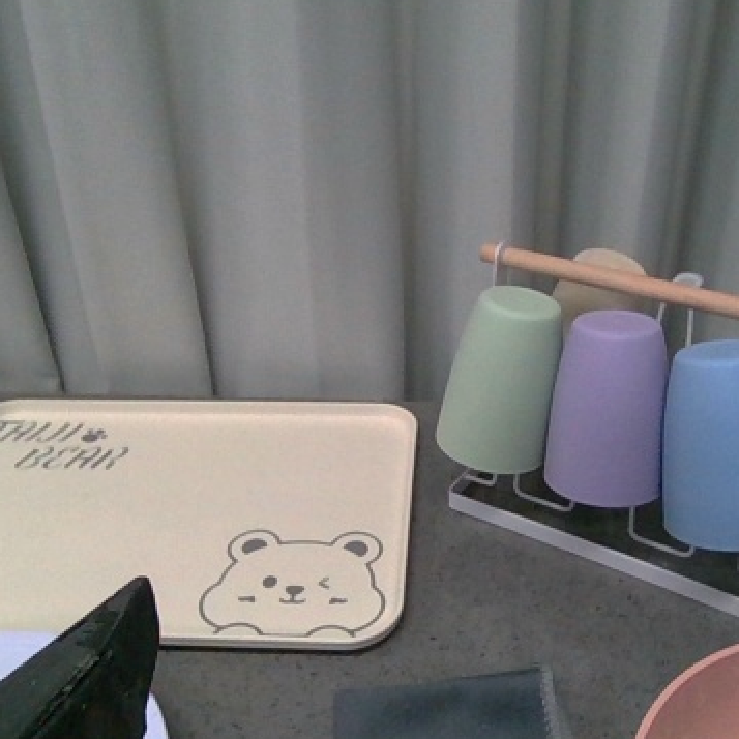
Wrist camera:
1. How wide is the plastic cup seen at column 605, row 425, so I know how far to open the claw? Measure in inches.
2.6 inches
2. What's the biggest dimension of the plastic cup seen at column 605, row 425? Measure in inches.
4.6 inches
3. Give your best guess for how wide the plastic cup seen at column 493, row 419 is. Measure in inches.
2.7 inches
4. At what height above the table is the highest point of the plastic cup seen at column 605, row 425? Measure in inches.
6.5 inches
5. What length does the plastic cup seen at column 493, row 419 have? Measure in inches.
4.8 inches
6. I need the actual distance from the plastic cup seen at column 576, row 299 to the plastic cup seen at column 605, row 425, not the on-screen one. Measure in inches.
4.0 inches
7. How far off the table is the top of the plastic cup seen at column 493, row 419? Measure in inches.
6.4 inches
